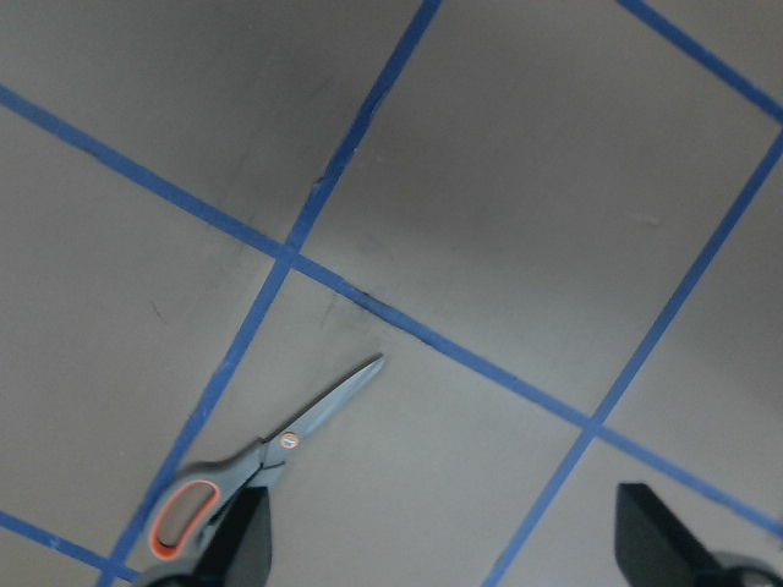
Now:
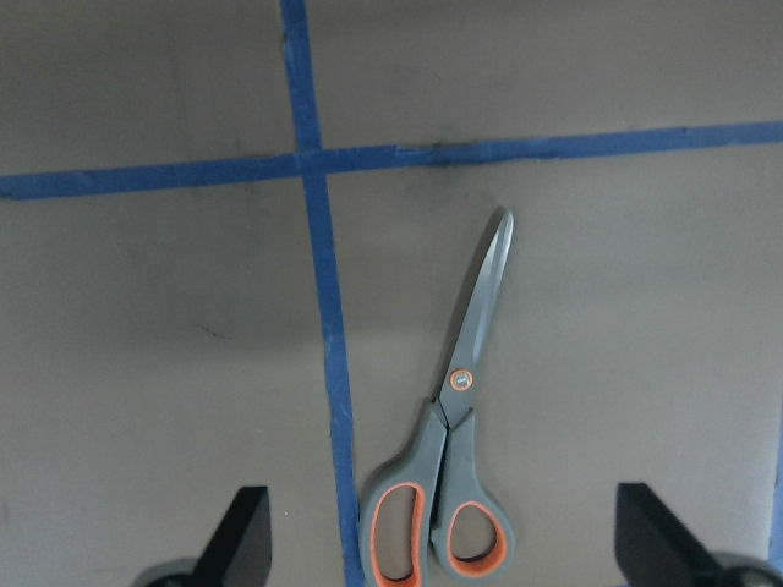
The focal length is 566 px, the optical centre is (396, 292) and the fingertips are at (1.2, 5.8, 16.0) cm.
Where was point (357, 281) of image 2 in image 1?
[267, 340]
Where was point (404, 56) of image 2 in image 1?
[380, 235]
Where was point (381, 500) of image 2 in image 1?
[188, 484]
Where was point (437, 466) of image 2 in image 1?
[239, 485]
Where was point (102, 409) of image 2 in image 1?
[57, 313]
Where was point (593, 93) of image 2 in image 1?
[474, 324]
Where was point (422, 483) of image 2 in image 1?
[222, 490]
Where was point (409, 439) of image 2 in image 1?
[233, 456]
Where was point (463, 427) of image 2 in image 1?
[271, 470]
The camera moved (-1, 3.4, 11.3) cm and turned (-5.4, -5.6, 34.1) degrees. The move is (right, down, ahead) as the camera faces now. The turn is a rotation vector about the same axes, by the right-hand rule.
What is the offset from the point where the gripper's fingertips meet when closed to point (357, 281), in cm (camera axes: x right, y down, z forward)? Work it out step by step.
Match in image 1: (267, 340)
Lens distortion: small
Corrected for the turn = (267, 340) rotated by (5.4, 5.6, -34.1) degrees = (354, 336)
Shift in y = 336 − 281 = 55 px
Pixels from centre = 336 − 292 = 44 px
Depth = (focal length × move down − pixels from centre × move ahead) ÷ shift = (566 × 3.4 − 44 × 11.3) ÷ 55 = (1924.4 − 497.2) ÷ 55 = 1427.2 ÷ 55 = 25.9 cm
Right of the camera = (x − centre x) × depth ÷ focal length = (357 − 396) × 25.9 ÷ 566 = -1.8 cm
Down from the camera = (y − centre y) × depth ÷ focal length = (281 − 292) × 25.9 ÷ 566 = -0.5 cm
Offset = (right, down, depth) − fingertips = (-1.8, -0.5, 25.9) − (1.2, 5.8, 16.0) = (-3.0, -6.3, 9.9) cm
Between the fingers? no
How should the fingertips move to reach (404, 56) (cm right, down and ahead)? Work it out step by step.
Match in image 1: (380, 235)
Lens distortion: small
Corrected for the turn = (380, 235) rotated by (5.4, 5.6, -34.1) degrees = (387, 187)
Shift in y = 187 − 56 = 131 px
Pixels from centre = 187 − 292 = -105 px
Depth = (focal length × move down − pixels from centre × move ahead) ÷ shift = (566 × 3.4 − (-105) × 11.3) ÷ 131 = (1924.4 − (-1186.5)) ÷ 131 = 3110.9 ÷ 131 = 23.7 cm
Right of the camera = (x − centre x) × depth ÷ focal length = (404 − 396) × 23.7 ÷ 566 = 0.3 cm
Down from the camera = (y − centre y) × depth ÷ focal length = (56 − 292) × 23.7 ÷ 566 = -9.9 cm
Offset = (right, down, depth) − fingertips = (0.3, -9.9, 23.7) − (1.2, 5.8, 16.0) = (-0.9, -15.7, 7.7) cm
Between the fingers? no
